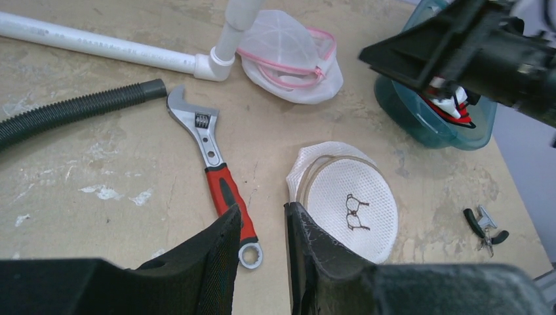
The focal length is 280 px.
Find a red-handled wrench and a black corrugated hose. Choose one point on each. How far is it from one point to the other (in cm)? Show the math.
Red-handled wrench: at (195, 117), depth ≈ 36.8 cm
Black corrugated hose: at (54, 115), depth ≈ 29.2 cm
Difference across the image ≈ 12.6 cm
Depth difference = 36.8 - 29.2 = 7.6 cm
Distance = √(difference across the image² + depth difference²) = √(12.6² + 7.6²) = 14.7 cm
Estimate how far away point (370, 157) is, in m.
0.491
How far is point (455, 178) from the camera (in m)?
0.568
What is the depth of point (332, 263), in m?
0.074
